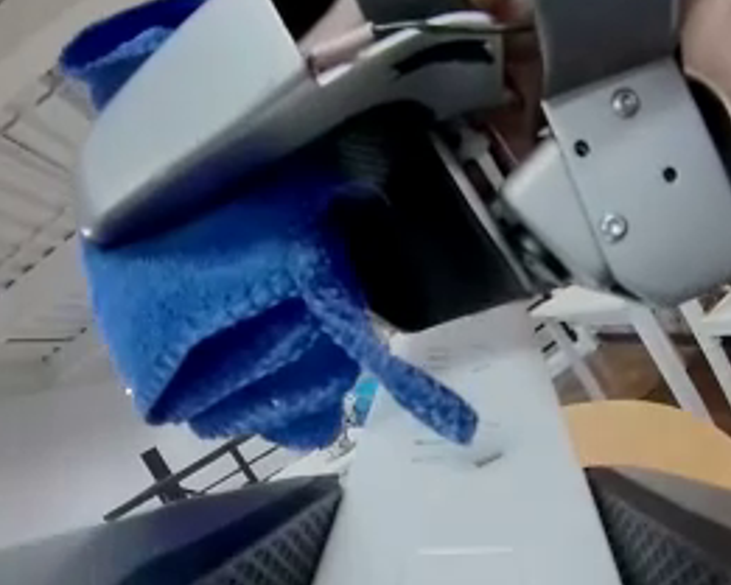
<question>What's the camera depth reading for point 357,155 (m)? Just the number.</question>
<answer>0.108</answer>
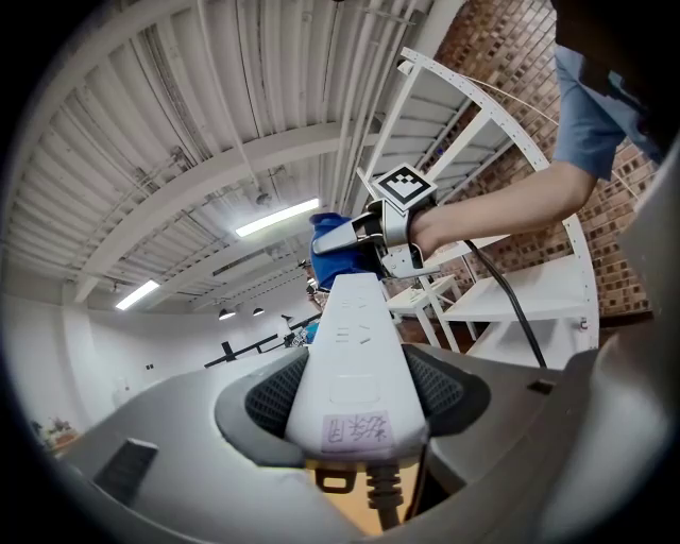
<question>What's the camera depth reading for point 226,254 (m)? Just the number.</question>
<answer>2.680</answer>
